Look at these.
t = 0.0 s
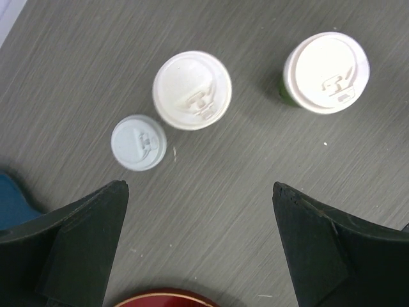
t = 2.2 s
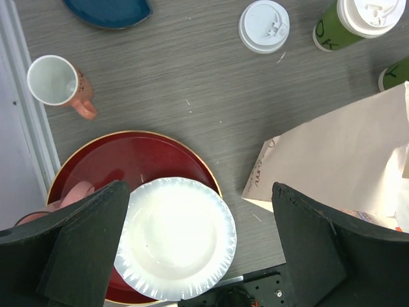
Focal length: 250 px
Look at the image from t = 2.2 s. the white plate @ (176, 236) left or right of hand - left
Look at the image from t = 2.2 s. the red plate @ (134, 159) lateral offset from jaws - 12 cm left
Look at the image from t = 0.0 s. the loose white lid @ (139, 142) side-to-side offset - 10 cm left
